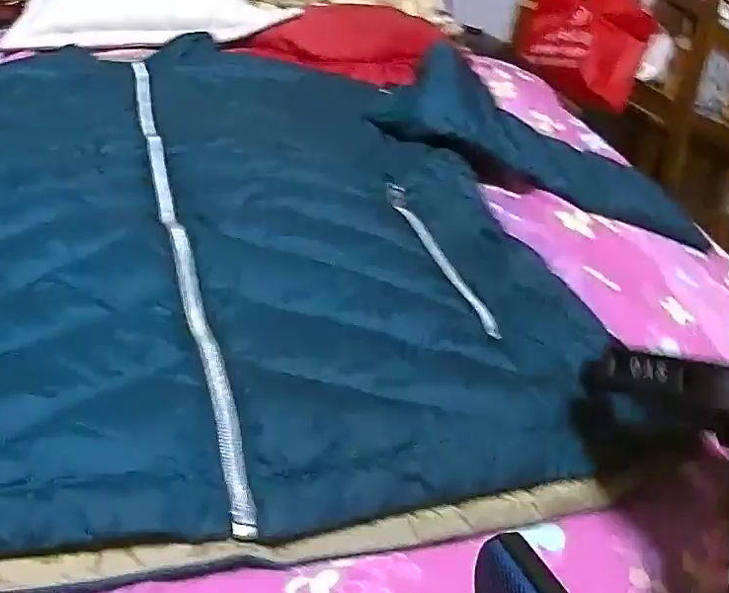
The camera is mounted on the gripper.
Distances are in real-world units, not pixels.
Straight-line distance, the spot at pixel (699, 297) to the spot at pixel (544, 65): 1.05 m.
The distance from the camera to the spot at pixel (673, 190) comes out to 1.26 m.
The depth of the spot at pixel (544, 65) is 1.39 m.
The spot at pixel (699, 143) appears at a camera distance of 1.19 m.
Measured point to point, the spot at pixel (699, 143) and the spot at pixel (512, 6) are 0.58 m apart.
